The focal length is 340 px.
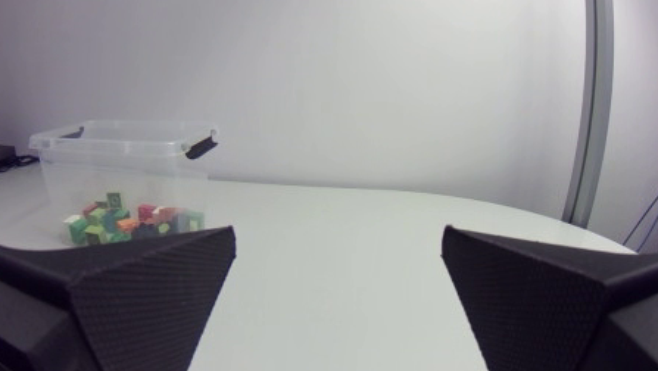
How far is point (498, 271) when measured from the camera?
71 millimetres

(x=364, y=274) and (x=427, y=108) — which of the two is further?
(x=427, y=108)

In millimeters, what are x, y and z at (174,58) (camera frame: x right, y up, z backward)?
(-396, 312, -740)

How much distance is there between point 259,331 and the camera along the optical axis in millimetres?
328

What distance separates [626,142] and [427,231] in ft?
2.701

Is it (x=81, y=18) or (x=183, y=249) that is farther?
(x=81, y=18)

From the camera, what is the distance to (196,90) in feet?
2.509

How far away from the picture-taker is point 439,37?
71.2 centimetres

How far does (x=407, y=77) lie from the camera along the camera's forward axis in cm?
74.5

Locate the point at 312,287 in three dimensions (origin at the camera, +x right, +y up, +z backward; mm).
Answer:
(-21, -131, -414)

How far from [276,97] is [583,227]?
0.777 m

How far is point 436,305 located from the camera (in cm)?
37.6

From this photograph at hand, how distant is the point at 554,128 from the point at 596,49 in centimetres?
31.8

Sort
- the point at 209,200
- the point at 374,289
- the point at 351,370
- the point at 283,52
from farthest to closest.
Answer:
the point at 283,52
the point at 209,200
the point at 374,289
the point at 351,370

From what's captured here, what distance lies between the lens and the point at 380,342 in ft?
1.046

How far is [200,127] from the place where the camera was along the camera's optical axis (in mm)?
519

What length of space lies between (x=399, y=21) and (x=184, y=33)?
1.745 ft

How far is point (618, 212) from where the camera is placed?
32.51 inches

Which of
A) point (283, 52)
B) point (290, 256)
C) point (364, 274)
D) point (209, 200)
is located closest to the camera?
point (364, 274)

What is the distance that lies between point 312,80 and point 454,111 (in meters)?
0.352

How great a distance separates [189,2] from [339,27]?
1.278 feet

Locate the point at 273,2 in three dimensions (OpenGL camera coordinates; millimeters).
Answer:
(-137, 427, -697)

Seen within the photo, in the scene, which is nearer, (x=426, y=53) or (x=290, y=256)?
(x=290, y=256)
